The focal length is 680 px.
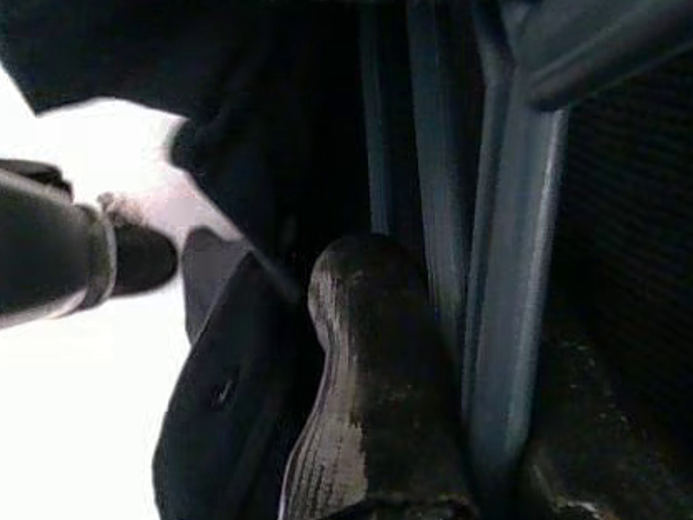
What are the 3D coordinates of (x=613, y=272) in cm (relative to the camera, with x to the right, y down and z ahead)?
(2.9, 0.1, 7.3)

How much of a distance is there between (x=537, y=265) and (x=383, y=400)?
1.8cm

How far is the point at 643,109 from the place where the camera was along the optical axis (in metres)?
0.07

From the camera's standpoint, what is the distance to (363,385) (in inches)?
2.48

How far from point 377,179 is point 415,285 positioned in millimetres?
35

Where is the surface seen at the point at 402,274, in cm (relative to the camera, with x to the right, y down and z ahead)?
(0.7, 0.2, 8.1)

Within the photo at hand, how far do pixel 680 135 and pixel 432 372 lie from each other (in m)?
0.03

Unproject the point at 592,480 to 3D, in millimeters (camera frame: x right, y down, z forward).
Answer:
(20, 18, 53)

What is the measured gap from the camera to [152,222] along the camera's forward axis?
61.4 centimetres

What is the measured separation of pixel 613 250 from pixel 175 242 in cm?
58.5

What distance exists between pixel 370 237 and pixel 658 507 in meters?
0.05

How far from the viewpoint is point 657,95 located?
0.218 ft

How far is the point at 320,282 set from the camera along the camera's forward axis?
86mm

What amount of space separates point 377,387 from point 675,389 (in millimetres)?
31

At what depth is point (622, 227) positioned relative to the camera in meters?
0.07

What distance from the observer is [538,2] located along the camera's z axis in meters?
0.06

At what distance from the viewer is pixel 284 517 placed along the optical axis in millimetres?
58

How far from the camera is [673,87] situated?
0.07 m
